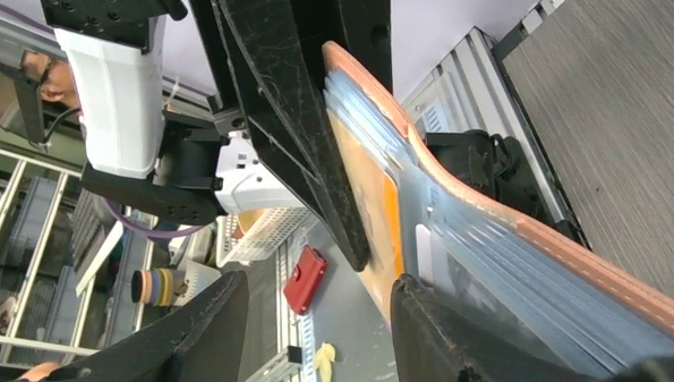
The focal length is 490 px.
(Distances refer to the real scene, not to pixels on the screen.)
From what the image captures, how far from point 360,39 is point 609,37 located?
0.451 metres

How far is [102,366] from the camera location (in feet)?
0.241

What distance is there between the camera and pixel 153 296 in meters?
3.429

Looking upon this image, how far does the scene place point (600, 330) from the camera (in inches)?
3.42

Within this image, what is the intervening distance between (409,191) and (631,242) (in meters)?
0.380

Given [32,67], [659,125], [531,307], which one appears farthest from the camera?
[32,67]

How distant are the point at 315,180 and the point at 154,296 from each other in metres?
3.579

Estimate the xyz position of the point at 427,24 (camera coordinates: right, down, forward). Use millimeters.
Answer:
(127, -233, 703)

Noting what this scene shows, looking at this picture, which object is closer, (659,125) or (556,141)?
(659,125)

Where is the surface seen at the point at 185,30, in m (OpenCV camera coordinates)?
(-0.202, -0.213, 0.658)

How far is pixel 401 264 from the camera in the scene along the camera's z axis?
0.485 feet

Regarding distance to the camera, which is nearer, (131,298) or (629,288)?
(629,288)

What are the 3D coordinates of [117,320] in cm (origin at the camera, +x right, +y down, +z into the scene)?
(-163.2, 95.9, 353.8)

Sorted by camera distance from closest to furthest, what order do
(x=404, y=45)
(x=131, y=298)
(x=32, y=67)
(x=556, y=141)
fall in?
(x=556, y=141), (x=32, y=67), (x=404, y=45), (x=131, y=298)

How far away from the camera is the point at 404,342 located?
4.53 inches

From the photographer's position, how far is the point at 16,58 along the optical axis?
2.079 ft

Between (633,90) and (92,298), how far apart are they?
3820 millimetres

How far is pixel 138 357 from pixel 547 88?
57.3 cm

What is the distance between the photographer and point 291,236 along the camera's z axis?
1000 mm

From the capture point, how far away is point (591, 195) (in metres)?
0.472

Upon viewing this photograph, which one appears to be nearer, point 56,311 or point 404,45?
point 404,45

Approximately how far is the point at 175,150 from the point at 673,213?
436 millimetres

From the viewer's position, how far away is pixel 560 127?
53.1 cm
